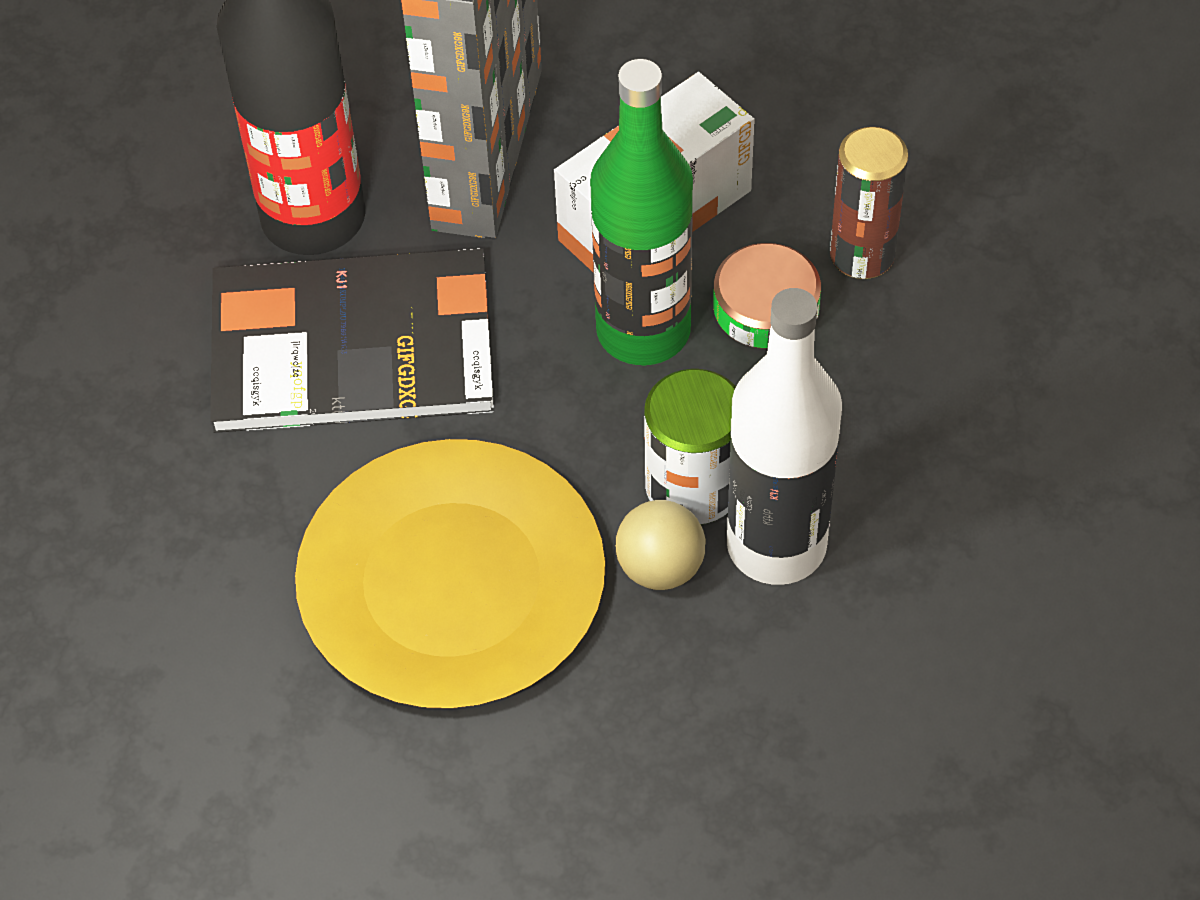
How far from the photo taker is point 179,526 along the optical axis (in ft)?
6.165

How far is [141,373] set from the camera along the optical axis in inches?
77.05

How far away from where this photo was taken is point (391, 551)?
1.858m

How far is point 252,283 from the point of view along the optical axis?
1983 millimetres

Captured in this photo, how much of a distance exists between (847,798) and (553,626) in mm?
250

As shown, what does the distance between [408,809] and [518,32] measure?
64.1cm

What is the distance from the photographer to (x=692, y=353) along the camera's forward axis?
1.955m

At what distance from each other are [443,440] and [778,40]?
504mm

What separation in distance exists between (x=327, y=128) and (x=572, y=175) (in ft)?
0.640

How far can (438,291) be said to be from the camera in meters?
1.974

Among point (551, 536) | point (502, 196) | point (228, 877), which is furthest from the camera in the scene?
point (502, 196)

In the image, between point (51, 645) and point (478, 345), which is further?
point (478, 345)

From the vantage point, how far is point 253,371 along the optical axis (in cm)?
193.6

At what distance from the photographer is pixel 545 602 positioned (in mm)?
1828

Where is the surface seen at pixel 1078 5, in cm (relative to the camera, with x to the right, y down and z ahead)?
(41.8, -38.8, 214.7)

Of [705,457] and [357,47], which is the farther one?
[357,47]

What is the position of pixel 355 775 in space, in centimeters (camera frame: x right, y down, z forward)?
(-17.5, 23.3, 176.2)
